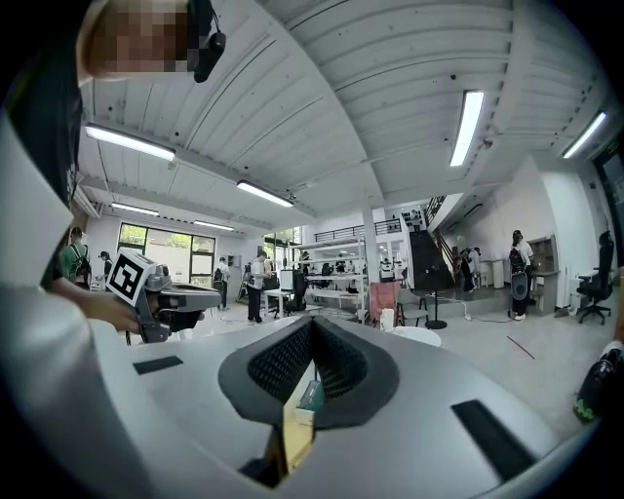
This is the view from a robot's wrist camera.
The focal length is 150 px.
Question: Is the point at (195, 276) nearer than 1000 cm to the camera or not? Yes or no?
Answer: Yes

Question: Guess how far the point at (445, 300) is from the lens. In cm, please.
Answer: The point at (445, 300) sits about 256.7 cm away.

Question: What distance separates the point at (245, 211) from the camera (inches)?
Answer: It's about 164.5 in away.

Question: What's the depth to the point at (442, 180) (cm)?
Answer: The camera is 246.3 cm from the point at (442, 180).

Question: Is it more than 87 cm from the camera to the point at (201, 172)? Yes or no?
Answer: Yes

